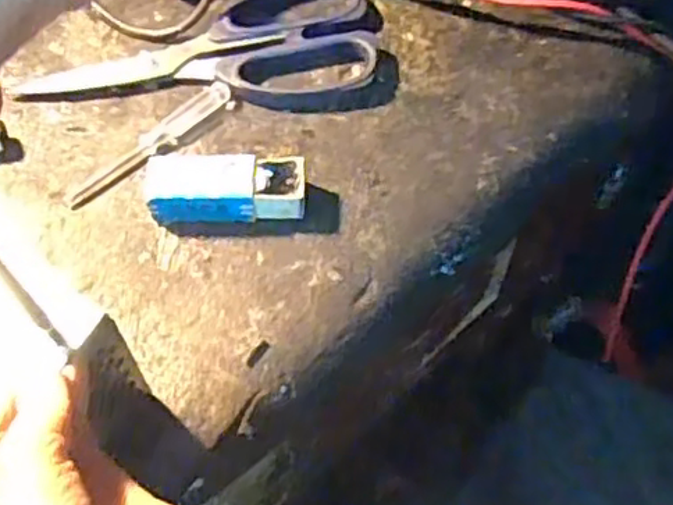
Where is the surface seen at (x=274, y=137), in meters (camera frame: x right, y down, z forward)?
(-0.030, -0.054, 0.378)

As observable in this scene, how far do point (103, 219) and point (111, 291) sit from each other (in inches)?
1.45

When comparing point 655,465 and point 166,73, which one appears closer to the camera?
point 166,73

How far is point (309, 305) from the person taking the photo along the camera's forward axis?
0.335 m

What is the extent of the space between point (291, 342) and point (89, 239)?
0.337ft

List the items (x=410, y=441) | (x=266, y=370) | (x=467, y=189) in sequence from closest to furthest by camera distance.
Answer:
(x=266, y=370)
(x=467, y=189)
(x=410, y=441)

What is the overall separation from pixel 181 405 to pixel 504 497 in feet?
0.706

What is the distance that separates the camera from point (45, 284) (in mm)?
342

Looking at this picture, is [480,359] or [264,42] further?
[480,359]

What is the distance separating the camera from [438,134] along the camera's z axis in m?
0.373

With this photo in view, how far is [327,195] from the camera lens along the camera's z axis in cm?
36.0

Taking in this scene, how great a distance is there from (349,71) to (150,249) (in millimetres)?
132

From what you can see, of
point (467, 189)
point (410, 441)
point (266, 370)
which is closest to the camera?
point (266, 370)

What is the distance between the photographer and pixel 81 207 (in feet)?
1.179

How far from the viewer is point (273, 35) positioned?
39.9 cm

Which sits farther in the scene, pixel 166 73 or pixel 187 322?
pixel 166 73

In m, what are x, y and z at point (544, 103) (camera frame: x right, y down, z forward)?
(0.093, -0.068, 0.382)

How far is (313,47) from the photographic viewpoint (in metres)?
0.392

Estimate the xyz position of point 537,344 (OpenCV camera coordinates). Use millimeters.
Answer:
(121, 55, 530)

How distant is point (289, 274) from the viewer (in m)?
0.342

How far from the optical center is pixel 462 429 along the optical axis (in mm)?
483

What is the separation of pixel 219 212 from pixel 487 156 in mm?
120
